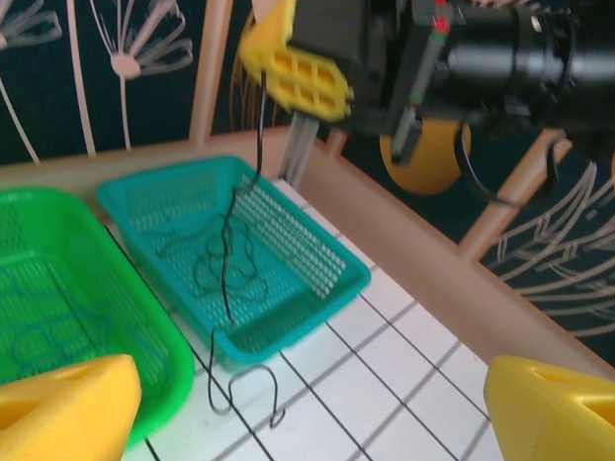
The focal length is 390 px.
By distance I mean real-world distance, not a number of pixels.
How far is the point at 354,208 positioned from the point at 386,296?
22.0 centimetres

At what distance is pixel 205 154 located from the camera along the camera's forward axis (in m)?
0.739

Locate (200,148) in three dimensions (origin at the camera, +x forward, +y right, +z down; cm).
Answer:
(72.2, -19.8, -15.1)

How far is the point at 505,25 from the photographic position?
0.577 feet

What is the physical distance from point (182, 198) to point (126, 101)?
0.579 feet

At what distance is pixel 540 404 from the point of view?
7.4 centimetres

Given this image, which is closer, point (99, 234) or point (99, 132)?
point (99, 234)

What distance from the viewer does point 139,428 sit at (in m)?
0.345

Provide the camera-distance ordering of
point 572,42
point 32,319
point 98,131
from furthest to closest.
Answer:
1. point 98,131
2. point 32,319
3. point 572,42

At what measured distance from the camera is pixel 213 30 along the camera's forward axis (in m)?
0.587

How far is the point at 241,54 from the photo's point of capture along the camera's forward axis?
20.6cm

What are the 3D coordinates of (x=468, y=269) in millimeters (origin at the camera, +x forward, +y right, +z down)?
(704, 290, 70)

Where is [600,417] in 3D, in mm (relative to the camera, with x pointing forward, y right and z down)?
(64, 48, 31)

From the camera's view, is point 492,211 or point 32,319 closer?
point 32,319

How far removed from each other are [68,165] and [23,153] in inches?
2.37

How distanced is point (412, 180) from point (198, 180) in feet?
1.285

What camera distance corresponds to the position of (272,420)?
48.3 centimetres

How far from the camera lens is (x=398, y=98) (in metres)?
0.184

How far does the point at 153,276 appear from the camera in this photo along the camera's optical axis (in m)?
0.520

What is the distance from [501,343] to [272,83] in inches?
26.37

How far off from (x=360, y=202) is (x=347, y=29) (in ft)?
2.178

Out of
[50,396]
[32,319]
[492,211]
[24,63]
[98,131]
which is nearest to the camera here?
[50,396]

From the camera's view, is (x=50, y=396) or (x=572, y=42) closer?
(x=50, y=396)
